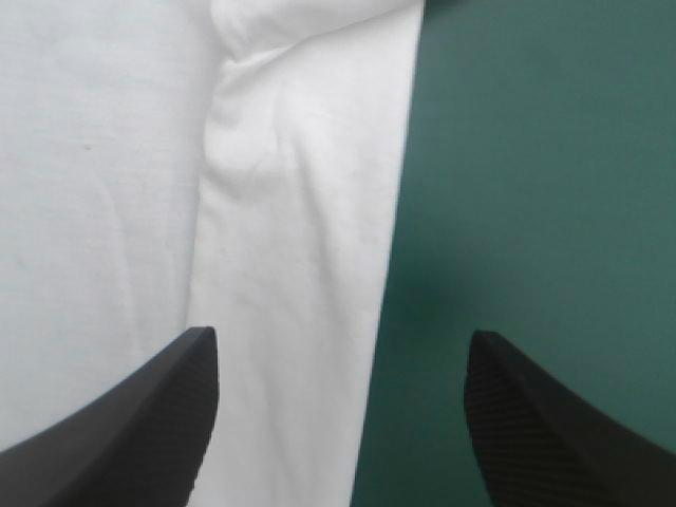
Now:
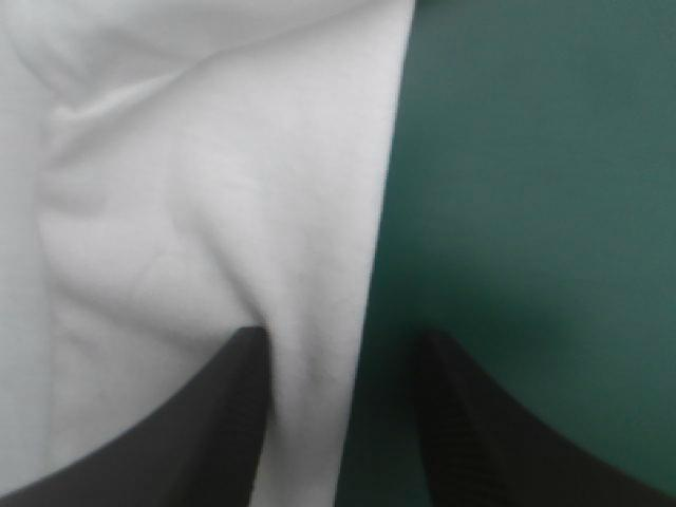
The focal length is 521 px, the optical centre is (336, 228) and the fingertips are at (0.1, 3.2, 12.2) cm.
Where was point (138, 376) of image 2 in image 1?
[245, 237]
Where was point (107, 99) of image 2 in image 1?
[253, 58]
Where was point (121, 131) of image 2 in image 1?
[254, 80]
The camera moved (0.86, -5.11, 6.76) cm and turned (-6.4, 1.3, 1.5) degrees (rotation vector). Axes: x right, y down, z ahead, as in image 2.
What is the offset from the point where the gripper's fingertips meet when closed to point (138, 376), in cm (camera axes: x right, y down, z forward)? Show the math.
Match in image 1: (245, 237)
Lens distortion: small
Corrected for the turn = (245, 237) rotated by (6.4, -1.3, -1.5) degrees = (232, 181)
Parallax in y = 181 − 376 = -195 px
Pixels from centre = 181 − 228 = -47 px
Depth = (focal length × move down − pixels from centre × move ahead) ÷ parallax = (521 × (-5.11) − (-47) × 6.76) ÷ (-195) = (-2662.31 − (-317.72)) ÷ (-195) = -2344.59 ÷ (-195) = 12.0 cm
Right of the camera = (x − centre x) × depth ÷ focal length = (138 − 336) × 12.0 ÷ 521 = -4.6 cm
Down from the camera = (y − centre y) × depth ÷ focal length = (376 − 228) × 12.0 ÷ 521 = 3.4 cm
Offset = (right, down, depth) − fingertips = (-4.6, 3.4, 12.0) − (0.1, 3.2, 12.2) = (-4.7, 0.2, -0.2) cm
If I closed now, would that point be between the fingertips? maybe
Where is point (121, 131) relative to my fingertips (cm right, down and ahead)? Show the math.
Match in image 1: (254, 80)
Lens distortion: small
Corrected for the turn = (254, 80) rotated by (6.4, -1.3, -1.5) degrees = (234, 17)
Parallax in y = 17 − 131 = -114 px
Pixels from centre = 17 − 228 = -211 px
Depth = (focal length × move down − pixels from centre × move ahead) ÷ parallax = (521 × (-5.11) − (-211) × 6.76) ÷ (-114) = (-2662.31 − (-1426.36)) ÷ (-114) = -1235.95 ÷ (-114) = 10.8 cm
Right of the camera = (x − centre x) × depth ÷ focal length = (121 − 336) × 10.8 ÷ 521 = -4.5 cm
Down from the camera = (y − centre y) × depth ÷ focal length = (131 − 228) × 10.8 ÷ 521 = -2.0 cm
Offset = (right, down, depth) − fingertips = (-4.5, -2.0, 10.8) − (0.1, 3.2, 12.2) = (-4.6, -5.2, -1.4) cm
If I closed now, would that point be between the fingertips? no
